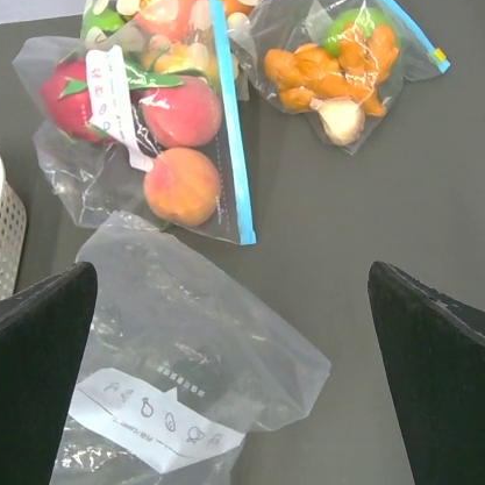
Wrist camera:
**Question:** How much lateral travel brings the tool tip in line with the light-blue zip strip @ <241, 188>, in centimeters?
**Answer:** Right 0.3 centimeters.

**Question:** How much lateral travel brings the tool tip in line with the round fruit @ <182, 183>?
[A] right 5.0 centimeters [B] left 5.0 centimeters
**Answer:** B

**Question:** How much lateral travel brings the tool tip in line with the white label @ <112, 118>?
[A] right 11.1 centimeters [B] left 11.1 centimeters
**Answer:** B

**Question:** If the end effector travels 10 centimeters straight along where it's pointed, does it stop short of the light-blue zip strip @ <241, 188>?
[A] Yes [B] No
**Answer:** A

